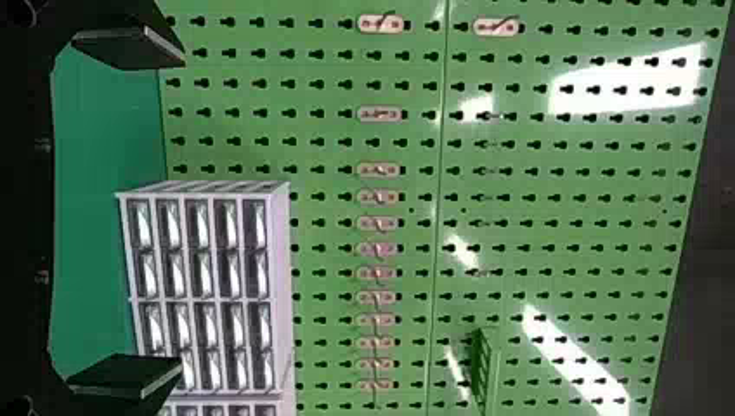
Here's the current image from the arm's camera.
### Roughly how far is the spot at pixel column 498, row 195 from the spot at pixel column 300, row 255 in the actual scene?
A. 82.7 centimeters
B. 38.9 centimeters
B

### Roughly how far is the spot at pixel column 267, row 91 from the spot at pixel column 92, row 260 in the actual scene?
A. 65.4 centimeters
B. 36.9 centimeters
B

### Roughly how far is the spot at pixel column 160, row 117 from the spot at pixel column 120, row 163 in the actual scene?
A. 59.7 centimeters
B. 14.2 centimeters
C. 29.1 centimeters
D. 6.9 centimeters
B

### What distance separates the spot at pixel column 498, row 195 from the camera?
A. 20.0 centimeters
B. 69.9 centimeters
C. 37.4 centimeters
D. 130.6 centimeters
B

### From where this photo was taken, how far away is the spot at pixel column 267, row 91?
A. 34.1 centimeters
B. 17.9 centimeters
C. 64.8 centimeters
C

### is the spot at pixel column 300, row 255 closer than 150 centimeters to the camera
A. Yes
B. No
A

